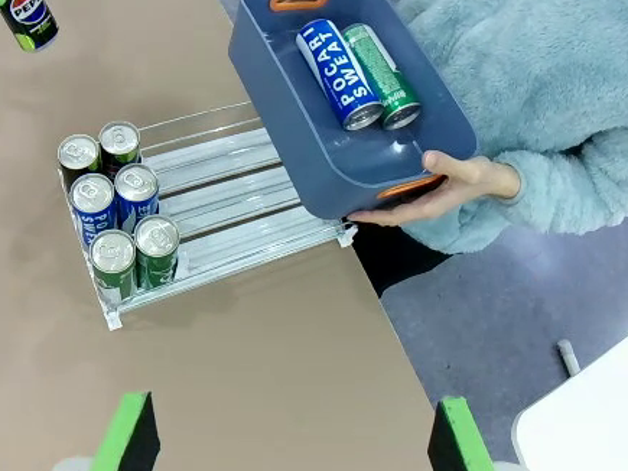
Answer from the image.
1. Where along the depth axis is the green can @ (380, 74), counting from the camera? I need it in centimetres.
58.6 cm.
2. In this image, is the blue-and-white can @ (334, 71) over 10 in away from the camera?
Yep.
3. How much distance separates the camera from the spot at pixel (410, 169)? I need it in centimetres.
61.8 cm.
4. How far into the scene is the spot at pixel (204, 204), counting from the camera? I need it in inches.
29.4 in.
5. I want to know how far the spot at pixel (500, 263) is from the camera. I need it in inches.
79.5 in.
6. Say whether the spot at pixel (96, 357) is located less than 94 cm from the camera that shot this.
Yep.
